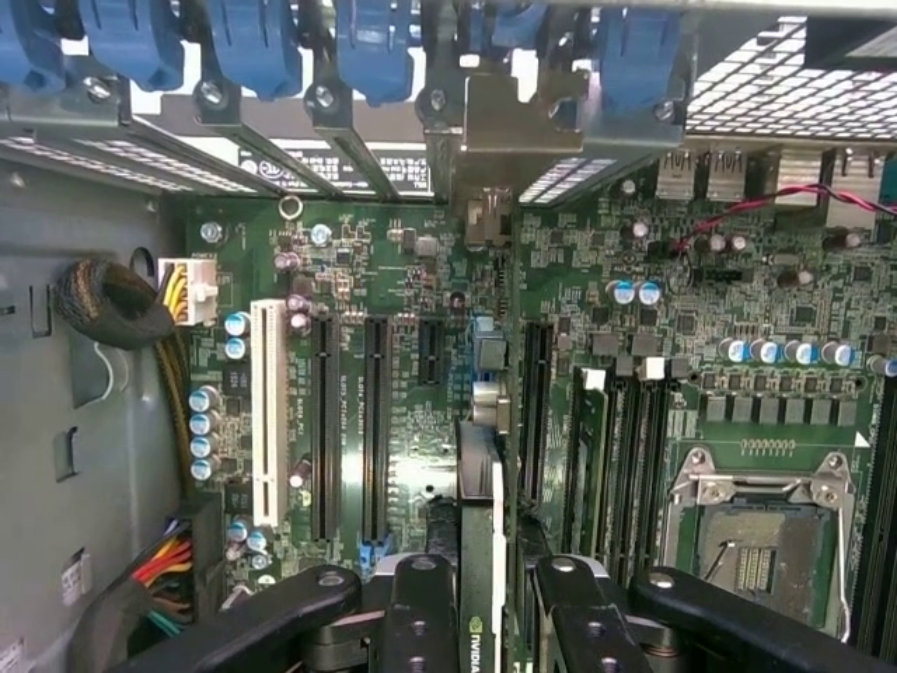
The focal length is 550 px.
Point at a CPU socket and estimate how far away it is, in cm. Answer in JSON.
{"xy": [758, 546], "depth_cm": 22.3}
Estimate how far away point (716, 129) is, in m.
0.167
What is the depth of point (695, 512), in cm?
22.1
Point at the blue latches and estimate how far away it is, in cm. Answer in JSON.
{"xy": [380, 42], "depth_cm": 8.5}
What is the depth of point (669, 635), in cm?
9.5
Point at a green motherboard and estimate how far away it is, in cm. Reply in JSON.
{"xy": [659, 380], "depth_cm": 20.6}
